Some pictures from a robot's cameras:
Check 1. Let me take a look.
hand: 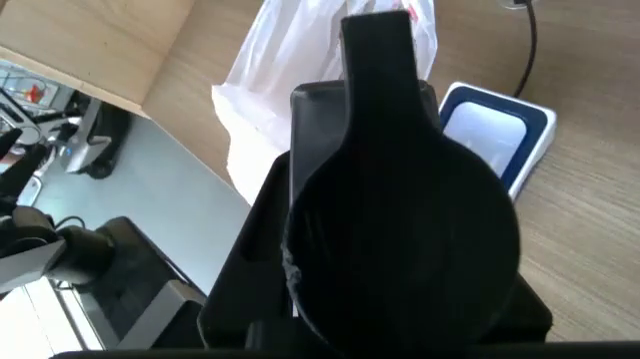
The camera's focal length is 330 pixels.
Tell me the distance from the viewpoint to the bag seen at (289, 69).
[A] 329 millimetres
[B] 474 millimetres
[B] 474 millimetres
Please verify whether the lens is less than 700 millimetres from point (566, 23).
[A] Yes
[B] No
[A] Yes
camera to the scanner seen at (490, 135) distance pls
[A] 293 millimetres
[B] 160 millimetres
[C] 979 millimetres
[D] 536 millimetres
[A] 293 millimetres
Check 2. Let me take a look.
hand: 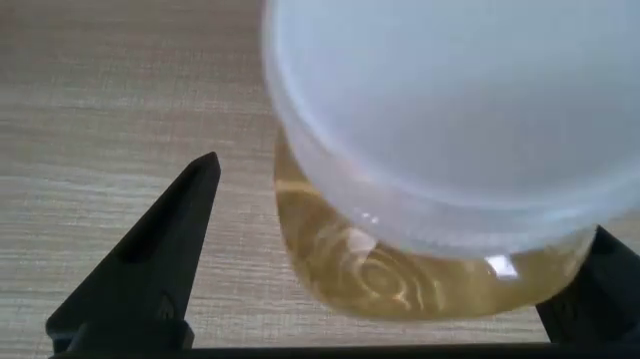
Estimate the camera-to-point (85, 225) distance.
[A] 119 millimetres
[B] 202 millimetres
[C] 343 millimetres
[B] 202 millimetres
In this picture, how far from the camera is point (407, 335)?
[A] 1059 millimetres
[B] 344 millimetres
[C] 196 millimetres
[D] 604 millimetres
[C] 196 millimetres
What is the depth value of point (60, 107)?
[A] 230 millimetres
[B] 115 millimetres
[A] 230 millimetres
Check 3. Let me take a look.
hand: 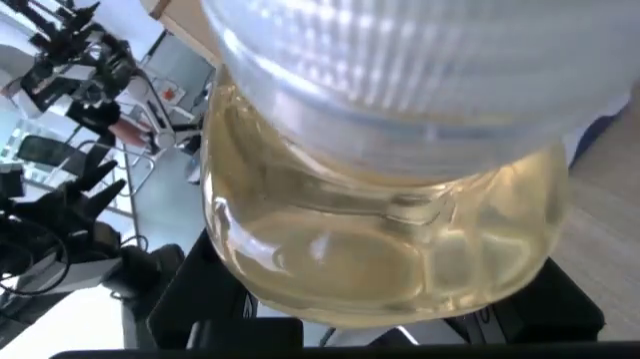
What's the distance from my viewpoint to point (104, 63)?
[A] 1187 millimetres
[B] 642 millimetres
[A] 1187 millimetres
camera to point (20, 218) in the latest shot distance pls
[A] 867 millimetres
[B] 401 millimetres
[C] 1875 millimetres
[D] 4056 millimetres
[B] 401 millimetres
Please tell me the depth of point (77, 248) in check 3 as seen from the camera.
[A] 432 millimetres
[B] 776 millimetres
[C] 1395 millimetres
[A] 432 millimetres
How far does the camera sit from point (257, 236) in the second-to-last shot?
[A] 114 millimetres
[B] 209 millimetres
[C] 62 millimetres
[B] 209 millimetres
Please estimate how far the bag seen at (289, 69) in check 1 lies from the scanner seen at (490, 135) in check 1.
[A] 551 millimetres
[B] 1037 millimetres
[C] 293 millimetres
[C] 293 millimetres
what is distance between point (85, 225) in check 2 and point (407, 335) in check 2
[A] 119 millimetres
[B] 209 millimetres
[B] 209 millimetres
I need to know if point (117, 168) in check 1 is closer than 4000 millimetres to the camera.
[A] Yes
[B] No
[A] Yes
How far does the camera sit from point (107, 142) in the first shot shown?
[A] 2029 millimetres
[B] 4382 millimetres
[A] 2029 millimetres
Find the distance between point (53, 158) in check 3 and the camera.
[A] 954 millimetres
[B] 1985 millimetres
[B] 1985 millimetres
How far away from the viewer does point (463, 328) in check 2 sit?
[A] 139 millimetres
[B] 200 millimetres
[B] 200 millimetres
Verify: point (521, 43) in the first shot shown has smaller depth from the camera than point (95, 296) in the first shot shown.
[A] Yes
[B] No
[A] Yes
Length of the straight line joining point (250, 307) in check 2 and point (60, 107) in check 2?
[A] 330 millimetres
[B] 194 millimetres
[B] 194 millimetres
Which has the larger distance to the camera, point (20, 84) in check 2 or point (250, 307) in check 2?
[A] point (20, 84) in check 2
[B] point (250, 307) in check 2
[A] point (20, 84) in check 2
